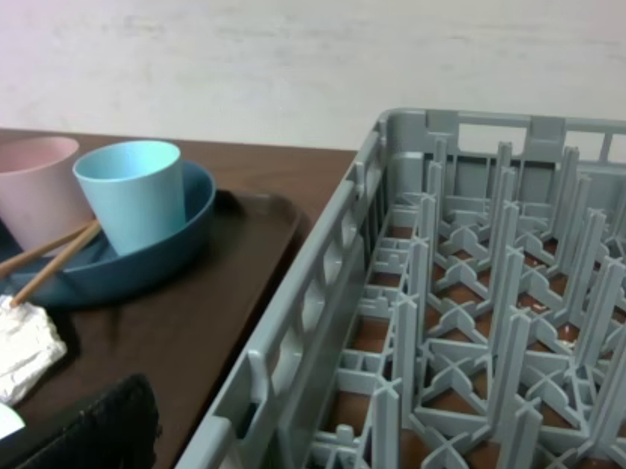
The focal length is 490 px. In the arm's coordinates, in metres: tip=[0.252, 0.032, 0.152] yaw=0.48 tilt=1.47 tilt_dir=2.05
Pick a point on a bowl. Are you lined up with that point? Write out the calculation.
Bowl: pixel (103, 277)
Where the gripper would land if lowered straight down: below the picture
Offset right in the picture ≈ -0.200 m
Offset up in the picture ≈ 0.211 m
Picture right, in the arm's axes = (cos(yaw), sin(yaw)) = (cos(0.48), sin(0.48)) = (0.887, 0.462)
Picture up, in the arm's axes = (-sin(yaw), cos(yaw)) = (-0.462, 0.887)
Move = offset right × picture right + offset up × picture up = -0.200 × (0.887, 0.462) + 0.211 × (-0.462, 0.887) = (-0.275, 0.095) m
Goal = tip + move = (0.252, 0.032) + (-0.275, 0.095) = (-0.023, 0.127) m
Distance to move = √((-0.275)² + 0.095²) = 0.291 m
Lined up (within 0.02 m)? 0.291 ≥ 0.02, so no
